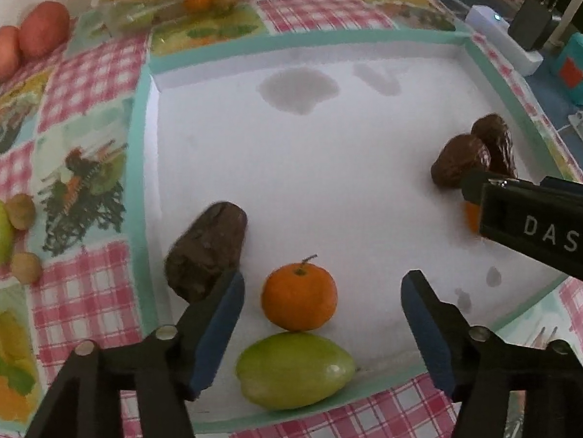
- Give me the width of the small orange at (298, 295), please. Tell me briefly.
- About 0.037 m.
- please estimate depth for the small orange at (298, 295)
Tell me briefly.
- Depth: 0.129 m.
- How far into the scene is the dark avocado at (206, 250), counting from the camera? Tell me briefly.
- It's roughly 0.136 m from the lens.
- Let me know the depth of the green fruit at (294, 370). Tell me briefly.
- Roughly 0.112 m.
